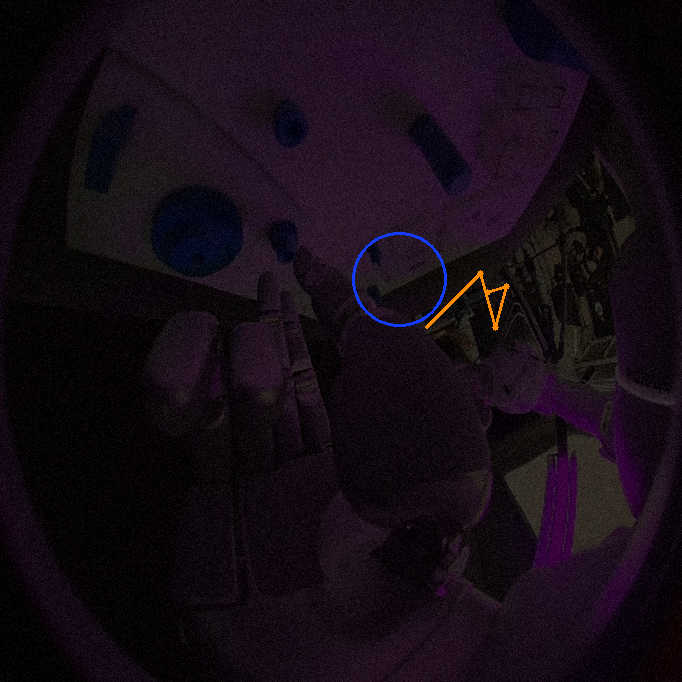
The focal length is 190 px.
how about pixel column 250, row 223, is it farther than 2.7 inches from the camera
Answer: yep
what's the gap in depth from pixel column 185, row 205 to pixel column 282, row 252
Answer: 2.1 inches
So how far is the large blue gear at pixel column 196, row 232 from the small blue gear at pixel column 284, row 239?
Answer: 2.4 inches
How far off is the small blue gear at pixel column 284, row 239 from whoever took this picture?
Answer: 5.0 inches
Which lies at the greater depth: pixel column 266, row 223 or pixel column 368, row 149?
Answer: pixel column 266, row 223
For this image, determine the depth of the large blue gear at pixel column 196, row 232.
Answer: 3.3 inches
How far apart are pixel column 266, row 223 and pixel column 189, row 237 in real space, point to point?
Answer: 2.2 inches
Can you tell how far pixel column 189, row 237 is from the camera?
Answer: 3.2 inches
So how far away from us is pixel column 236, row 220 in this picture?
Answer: 4.0 inches
